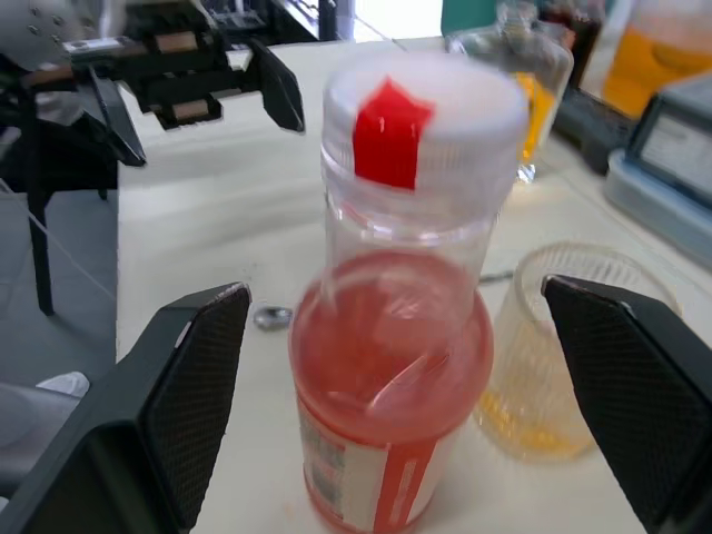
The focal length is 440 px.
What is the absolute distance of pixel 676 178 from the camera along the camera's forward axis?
343mm

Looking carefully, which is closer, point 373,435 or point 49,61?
point 373,435

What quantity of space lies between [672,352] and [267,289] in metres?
0.256

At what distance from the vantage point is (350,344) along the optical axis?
4.70 inches

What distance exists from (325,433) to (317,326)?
0.032 metres

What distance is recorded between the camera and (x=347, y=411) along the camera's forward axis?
11.9 centimetres

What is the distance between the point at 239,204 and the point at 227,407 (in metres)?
0.299

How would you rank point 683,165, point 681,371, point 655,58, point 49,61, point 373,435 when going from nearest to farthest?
1. point 681,371
2. point 373,435
3. point 49,61
4. point 683,165
5. point 655,58

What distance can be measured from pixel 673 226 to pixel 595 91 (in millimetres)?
295

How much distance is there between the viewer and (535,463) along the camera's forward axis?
0.221 meters

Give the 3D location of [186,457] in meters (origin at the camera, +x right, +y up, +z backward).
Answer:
(-0.027, -0.031, -0.068)

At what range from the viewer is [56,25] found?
267 millimetres

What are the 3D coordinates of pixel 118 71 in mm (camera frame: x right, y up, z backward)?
(-123, 98, -221)

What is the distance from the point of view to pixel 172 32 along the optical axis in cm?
22.6

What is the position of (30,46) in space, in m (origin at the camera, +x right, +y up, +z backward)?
(-0.205, 0.136, -0.270)

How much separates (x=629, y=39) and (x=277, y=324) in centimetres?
50.1

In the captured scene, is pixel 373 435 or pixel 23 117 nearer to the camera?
pixel 373 435

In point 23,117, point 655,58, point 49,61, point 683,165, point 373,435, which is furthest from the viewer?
point 23,117

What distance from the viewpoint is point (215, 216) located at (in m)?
0.350

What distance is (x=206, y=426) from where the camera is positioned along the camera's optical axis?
7.5 centimetres

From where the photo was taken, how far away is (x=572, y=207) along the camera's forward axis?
1.256ft

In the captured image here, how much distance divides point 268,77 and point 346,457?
0.211 m

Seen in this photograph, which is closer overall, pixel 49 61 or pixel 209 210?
pixel 49 61
